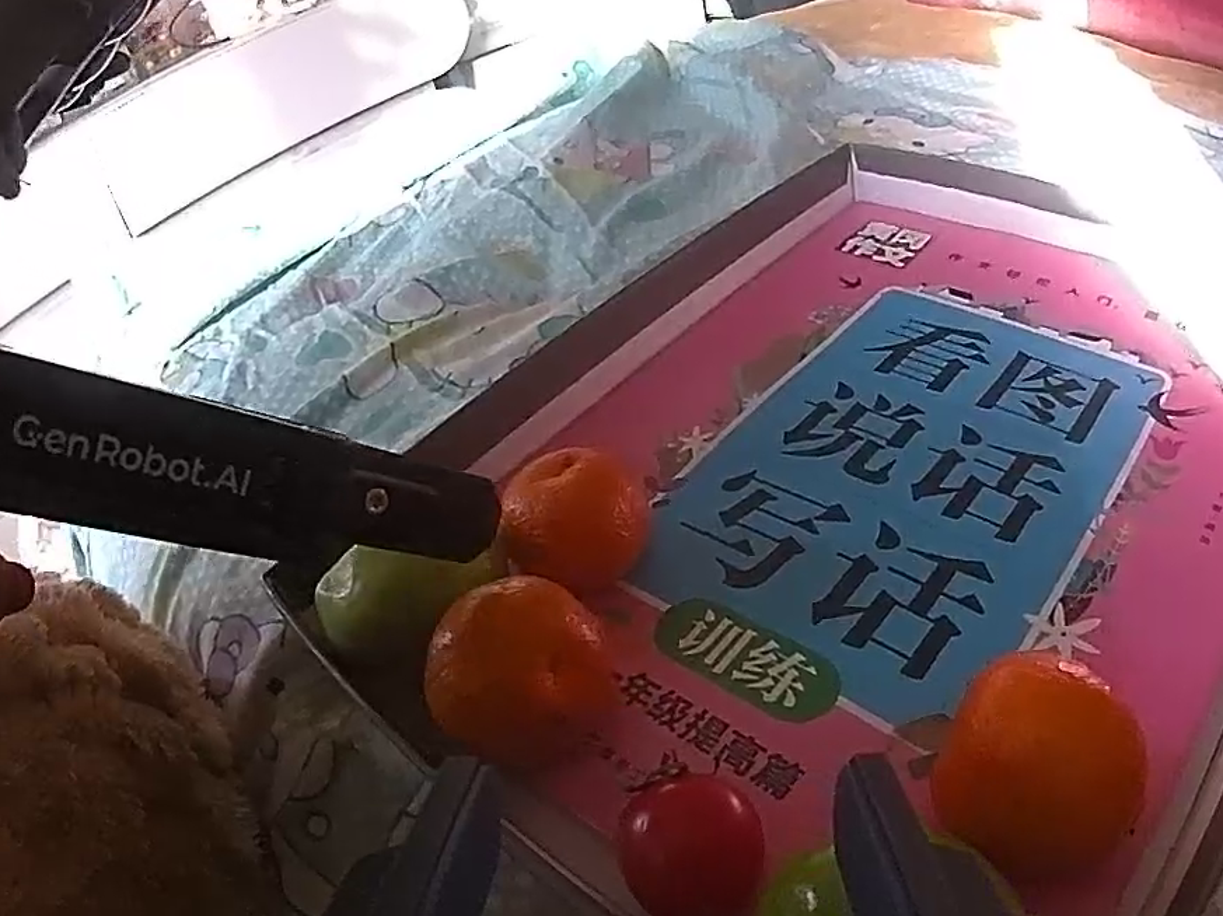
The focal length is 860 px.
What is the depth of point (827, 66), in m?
0.512
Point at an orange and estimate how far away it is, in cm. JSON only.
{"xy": [1044, 759], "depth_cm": 13.5}
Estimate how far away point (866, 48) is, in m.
0.591
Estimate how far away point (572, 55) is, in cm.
59.6
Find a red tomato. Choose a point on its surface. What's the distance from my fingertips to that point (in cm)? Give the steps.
Where the fingertips would meet: pixel (680, 791), depth ≈ 12.9 cm
Red tomato: pixel (694, 848), depth ≈ 15.1 cm
Forward = object depth - fingertip depth = 15.1 - 12.9 = 2.2 cm
Right of the fingertips ≈ 0.3 cm
Down from the fingertips ≈ 1.7 cm
Straight-line distance = √(forward² + right² + down²) = √(2.2² + 0.3² + 1.7²) = 2.8 cm
